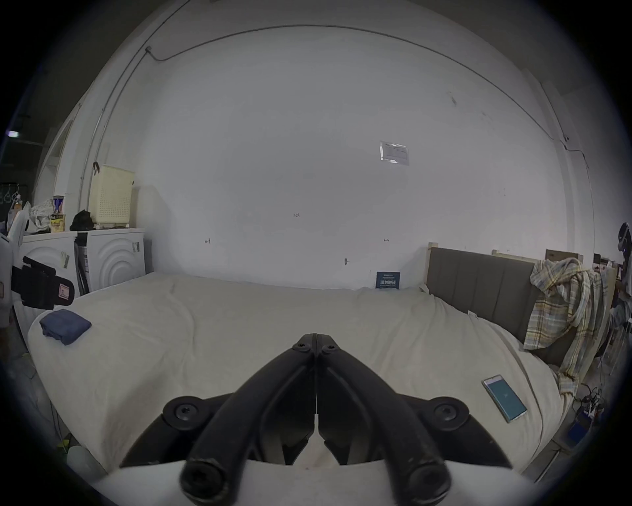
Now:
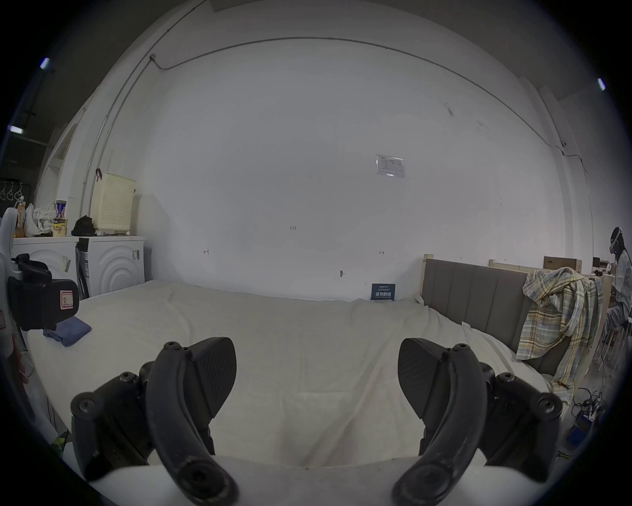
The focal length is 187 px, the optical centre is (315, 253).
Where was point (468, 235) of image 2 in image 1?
[472, 224]
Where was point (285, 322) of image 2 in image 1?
[291, 311]
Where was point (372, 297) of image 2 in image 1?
[376, 286]
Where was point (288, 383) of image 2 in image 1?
hidden
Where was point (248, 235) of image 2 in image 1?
[251, 223]
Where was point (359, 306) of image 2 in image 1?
[364, 295]
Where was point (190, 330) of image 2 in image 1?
[194, 322]
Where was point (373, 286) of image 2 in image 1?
[378, 274]
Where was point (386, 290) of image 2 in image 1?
[391, 278]
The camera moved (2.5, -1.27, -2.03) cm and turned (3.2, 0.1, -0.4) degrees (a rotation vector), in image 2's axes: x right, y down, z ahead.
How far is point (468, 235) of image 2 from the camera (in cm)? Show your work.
In image 1: (472, 224)
Lens distortion: too large to triangulate
Depth by eye: about 123.1 cm
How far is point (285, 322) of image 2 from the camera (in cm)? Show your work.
In image 1: (291, 311)
Lens distortion: small
Without the rotation = (291, 311) rotated by (-3.2, -0.1, 0.4) degrees = (290, 323)
Parallax in x = 290 - 285 = 5 px, too small to triangulate
Depth by eye: about 78.1 cm
